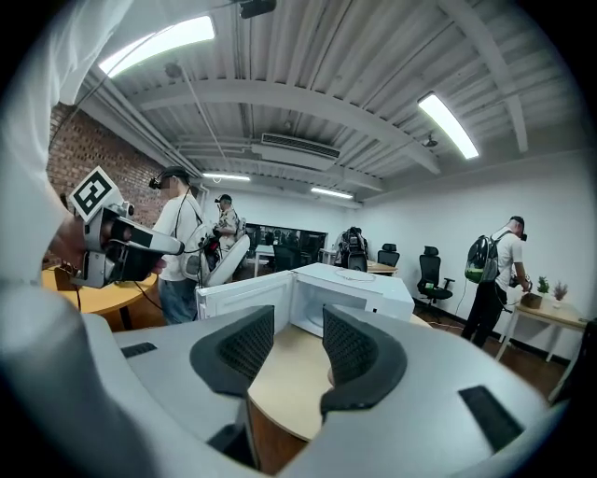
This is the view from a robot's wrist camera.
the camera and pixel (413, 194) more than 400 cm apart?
no
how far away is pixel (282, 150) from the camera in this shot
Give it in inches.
92.1 in
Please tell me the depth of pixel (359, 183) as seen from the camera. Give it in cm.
332.1 cm
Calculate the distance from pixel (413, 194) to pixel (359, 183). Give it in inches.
52.5 in
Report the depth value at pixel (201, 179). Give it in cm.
357.4 cm
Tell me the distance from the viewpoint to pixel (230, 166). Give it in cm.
352.1 cm
